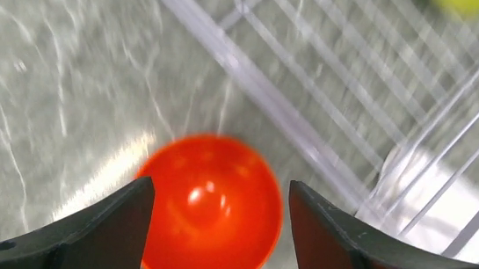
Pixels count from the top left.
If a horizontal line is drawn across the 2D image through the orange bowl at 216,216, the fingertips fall above it.
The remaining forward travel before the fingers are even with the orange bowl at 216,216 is 5 cm.
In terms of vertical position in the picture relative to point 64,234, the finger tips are further up.
